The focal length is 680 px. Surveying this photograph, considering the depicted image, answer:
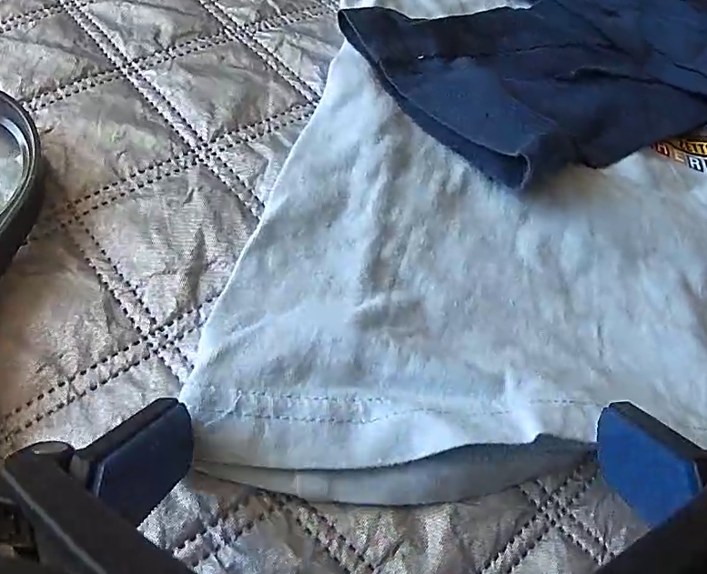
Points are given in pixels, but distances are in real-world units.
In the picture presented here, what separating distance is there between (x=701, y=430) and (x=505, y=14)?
0.665 feet

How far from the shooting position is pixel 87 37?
0.234 m

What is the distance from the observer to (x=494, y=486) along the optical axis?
17.1 cm

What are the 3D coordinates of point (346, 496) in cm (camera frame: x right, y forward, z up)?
(-0.2, 16.0, -5.1)

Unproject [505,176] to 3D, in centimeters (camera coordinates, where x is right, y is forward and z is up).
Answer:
(5.2, 22.6, 3.7)

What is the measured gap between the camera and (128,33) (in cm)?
24.0

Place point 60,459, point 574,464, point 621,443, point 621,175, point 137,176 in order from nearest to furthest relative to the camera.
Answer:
point 60,459 < point 621,443 < point 574,464 < point 137,176 < point 621,175

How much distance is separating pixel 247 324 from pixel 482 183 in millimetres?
102

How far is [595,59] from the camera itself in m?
0.289

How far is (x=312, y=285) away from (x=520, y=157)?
8.7 centimetres

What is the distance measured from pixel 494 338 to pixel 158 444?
10.7cm

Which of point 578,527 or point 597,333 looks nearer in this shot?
point 578,527

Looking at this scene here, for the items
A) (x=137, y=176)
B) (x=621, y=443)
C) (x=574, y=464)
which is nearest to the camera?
(x=621, y=443)

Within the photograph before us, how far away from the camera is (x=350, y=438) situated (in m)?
0.163

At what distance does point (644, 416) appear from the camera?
0.126 m

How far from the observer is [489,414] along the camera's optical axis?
0.572ft

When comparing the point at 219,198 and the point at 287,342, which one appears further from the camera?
the point at 219,198

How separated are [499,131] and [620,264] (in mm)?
64

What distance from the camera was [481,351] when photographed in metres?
0.189

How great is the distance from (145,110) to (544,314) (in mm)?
148

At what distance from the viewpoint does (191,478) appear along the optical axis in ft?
0.504

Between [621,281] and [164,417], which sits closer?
[164,417]

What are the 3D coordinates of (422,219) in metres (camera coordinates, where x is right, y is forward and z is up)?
(0.022, 0.214, 0.021)
